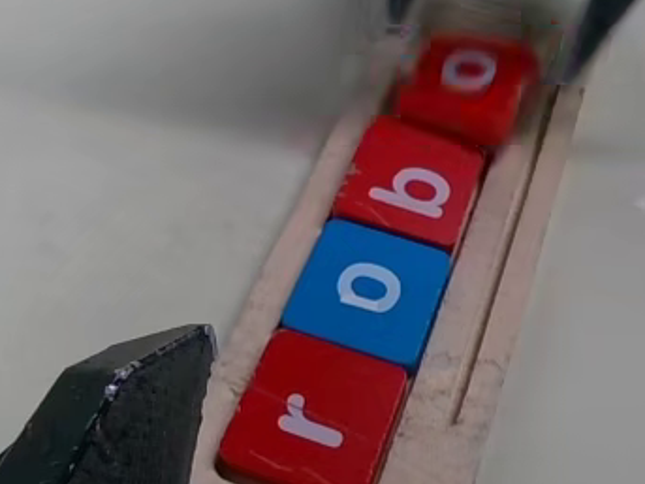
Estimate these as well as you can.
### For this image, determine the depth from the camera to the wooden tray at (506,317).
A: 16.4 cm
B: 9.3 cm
A

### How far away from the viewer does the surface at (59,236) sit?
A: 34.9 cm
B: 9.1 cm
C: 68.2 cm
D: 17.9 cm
D

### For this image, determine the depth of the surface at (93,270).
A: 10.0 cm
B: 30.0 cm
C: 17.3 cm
C

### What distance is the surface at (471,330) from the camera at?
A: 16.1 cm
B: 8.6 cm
A

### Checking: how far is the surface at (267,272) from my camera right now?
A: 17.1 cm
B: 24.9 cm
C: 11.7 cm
A

